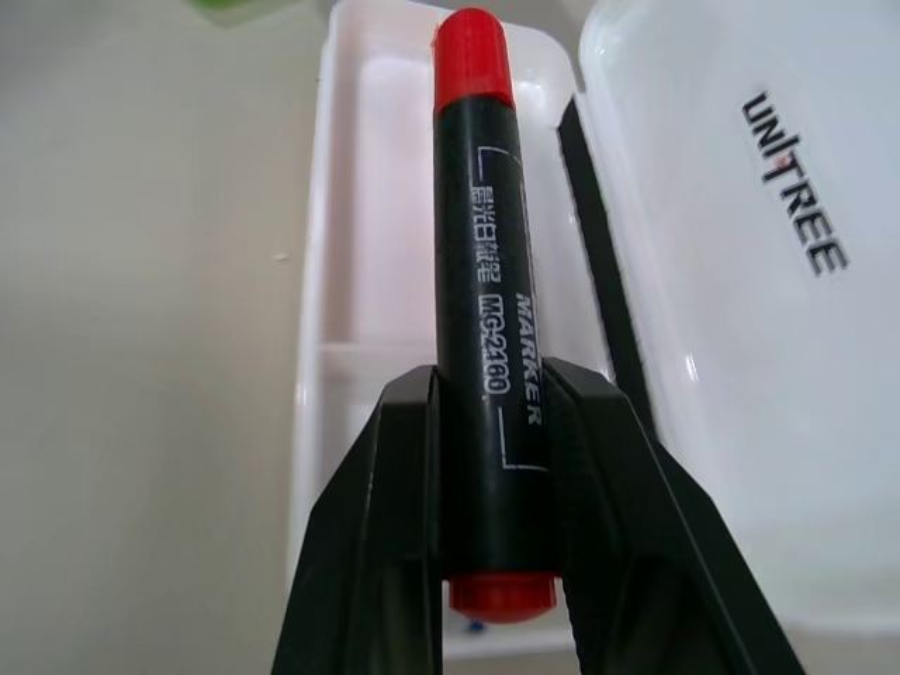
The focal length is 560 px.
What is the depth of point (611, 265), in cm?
17.2
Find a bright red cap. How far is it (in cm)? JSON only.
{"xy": [470, 42], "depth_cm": 12.0}
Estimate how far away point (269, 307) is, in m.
0.157
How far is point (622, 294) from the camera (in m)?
0.166
